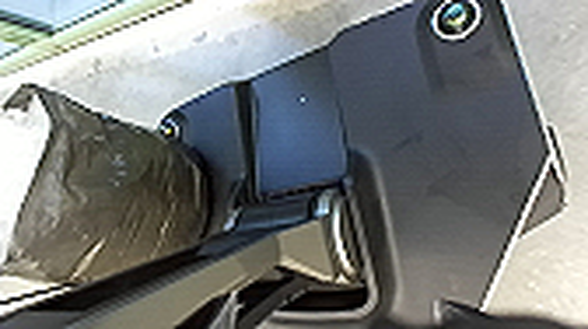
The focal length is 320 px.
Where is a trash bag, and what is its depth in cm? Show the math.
Position in the image: (113, 208)
Endpoints: (33, 183), (204, 183)
Apparent span = 204 - 33 = 171 px
True span ≈ 23.9 cm
Depth = focal length · true span / apparent span = 320 · 23.9 / 171 = 44.7 cm
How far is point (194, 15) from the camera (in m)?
0.951
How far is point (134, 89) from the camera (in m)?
1.056
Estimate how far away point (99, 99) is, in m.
1.142
